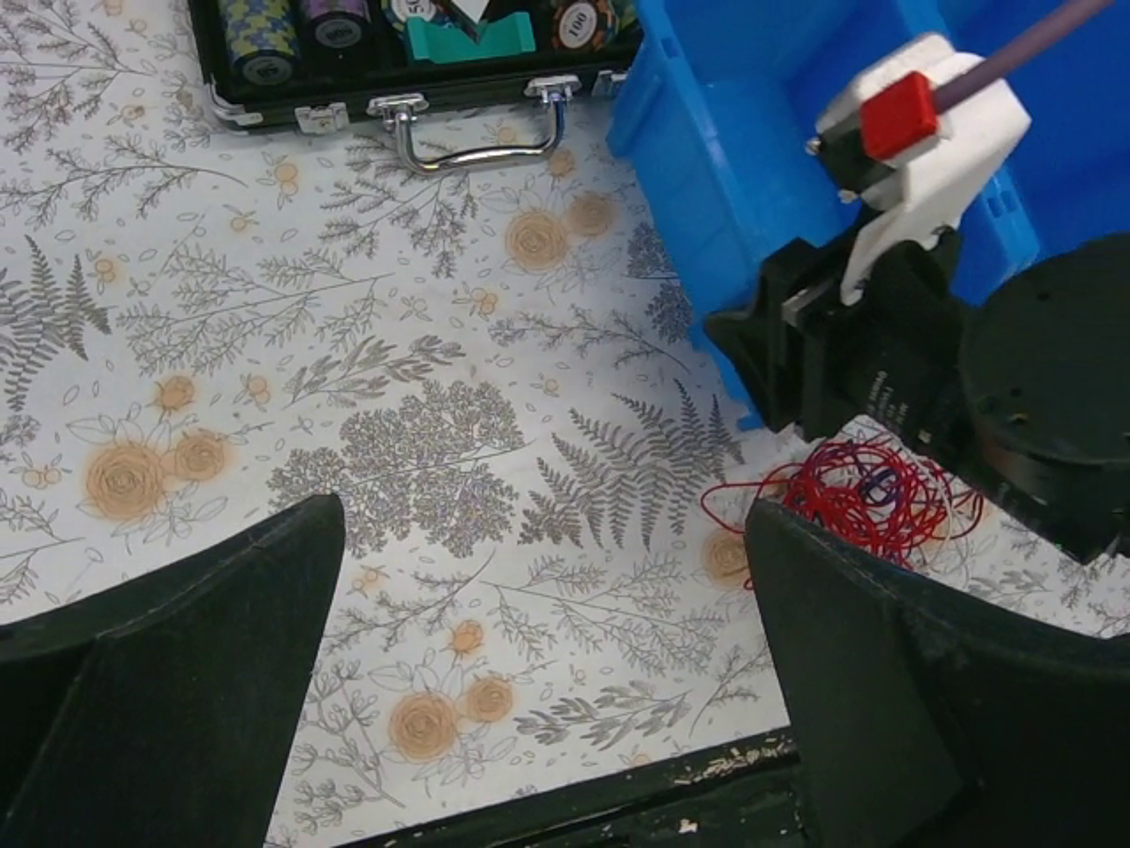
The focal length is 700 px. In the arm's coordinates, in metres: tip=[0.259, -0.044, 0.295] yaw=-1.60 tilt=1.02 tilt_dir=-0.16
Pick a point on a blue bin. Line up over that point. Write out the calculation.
Blue bin: pixel (731, 80)
Where the gripper would land: (460, 516)
Gap right in the picture: about 0.167 m
Gap up in the picture: about 0.281 m
Picture right, in the arm's axes = (cos(yaw), sin(yaw)) = (cos(-1.60), sin(-1.60)) = (-0.029, -1.000)
Picture up, in the arm's axes = (-sin(yaw), cos(yaw)) = (1.000, -0.029)
Move = gap right * picture right + gap up * picture up = 0.167 * (-0.029, -1.000) + 0.281 * (1.000, -0.029) = (0.276, -0.175) m
New position = tip + move = (0.259, -0.044) + (0.276, -0.175) = (0.535, -0.219) m
Distance to move = sqrt(0.276^2 + (-0.175)^2) = 0.327 m
Lined up to begin with (within 0.02 m)? 0.327 >= 0.02, so no
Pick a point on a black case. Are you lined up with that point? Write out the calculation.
Black case: pixel (343, 89)
Where the gripper would land: (460, 516)
Gap right in the picture: about -0.074 m
Gap up in the picture: about 0.241 m
Picture right, in the arm's axes = (cos(yaw), sin(yaw)) = (cos(-1.60), sin(-1.60)) = (-0.029, -1.000)
Picture up, in the arm's axes = (-sin(yaw), cos(yaw)) = (1.000, -0.029)
Move = gap right * picture right + gap up * picture up = -0.074 * (-0.029, -1.000) + 0.241 * (1.000, -0.029) = (0.243, 0.067) m
New position = tip + move = (0.259, -0.044) + (0.243, 0.067) = (0.502, 0.023) m
Distance to move = sqrt(0.243^2 + 0.067^2) = 0.252 m
Lined up (within 0.02 m)? 0.252 >= 0.02, so no
